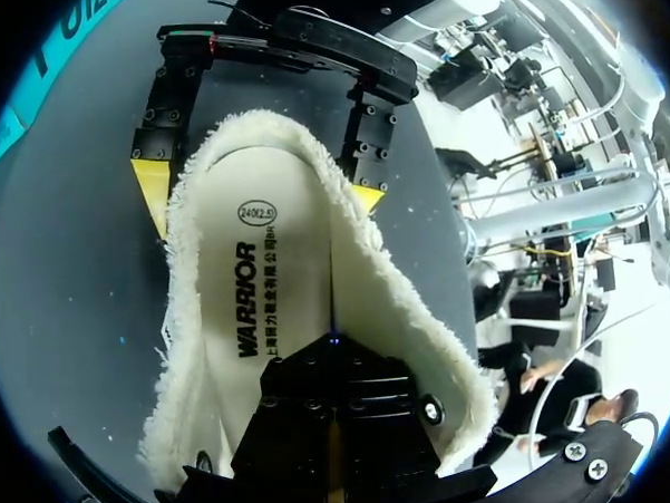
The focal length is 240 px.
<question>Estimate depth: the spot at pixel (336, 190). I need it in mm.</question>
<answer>The depth is 97 mm.</answer>
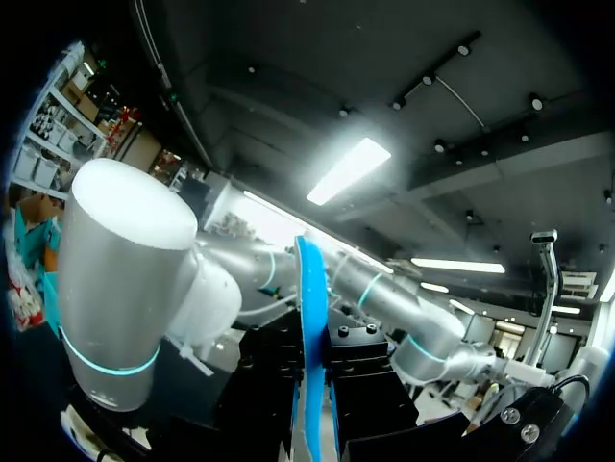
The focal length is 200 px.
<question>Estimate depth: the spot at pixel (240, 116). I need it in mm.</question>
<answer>The depth is 2825 mm.</answer>
